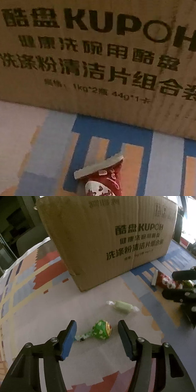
The distance from the cardboard box near (114, 36) to the spot at pixel (42, 99) is 86 millimetres.
In this image, the depth of the cardboard box near (114, 36) is roughly 103 millimetres.
The extra depth of the spot at pixel (17, 189) over the spot at pixel (43, 3) is 37 millimetres.
Of the spot at pixel (42, 99) and the spot at pixel (139, 31), the one farther from the camera is the spot at pixel (42, 99).
Relative to the camera, the spot at pixel (27, 157) sits at a depth of 150 millimetres.
Checking the spot at pixel (33, 109) against the spot at pixel (6, 170), the one with less depth is the spot at pixel (6, 170).
The distance from the spot at pixel (33, 109) to the spot at pixel (43, 3) is 104 millimetres.
